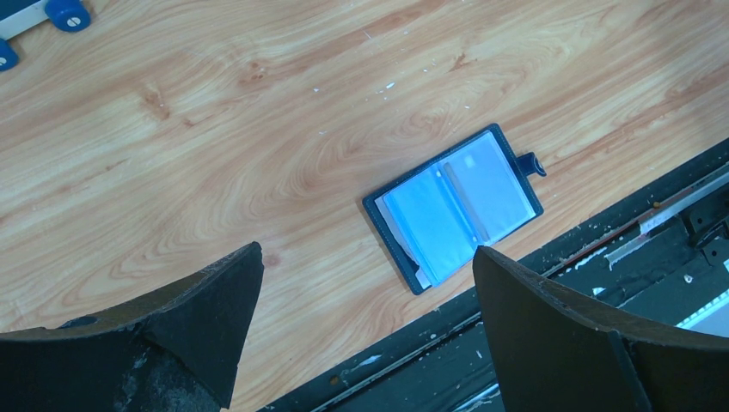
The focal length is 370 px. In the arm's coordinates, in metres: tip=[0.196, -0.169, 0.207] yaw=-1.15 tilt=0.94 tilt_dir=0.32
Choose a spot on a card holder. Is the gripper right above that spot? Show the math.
Card holder: pixel (462, 201)
Going straight down, the gripper lands at: (339, 237)
Error right in the picture: about 0.114 m
Error up in the picture: about 0.036 m
Picture right, in the arm's axes = (cos(yaw), sin(yaw)) = (cos(-1.15), sin(-1.15)) = (0.408, -0.913)
Picture up, in the arm's axes = (-sin(yaw), cos(yaw)) = (0.913, 0.408)
Move = error right * picture right + error up * picture up = 0.114 * (0.408, -0.913) + 0.036 * (0.913, 0.408) = (0.079, -0.089) m
Goal = tip + move = (0.196, -0.169) + (0.079, -0.089) = (0.275, -0.258) m
Distance to move = sqrt(0.079^2 + (-0.089)^2) = 0.119 m
Lined up (within 0.02 m)? 0.119 >= 0.02, so no
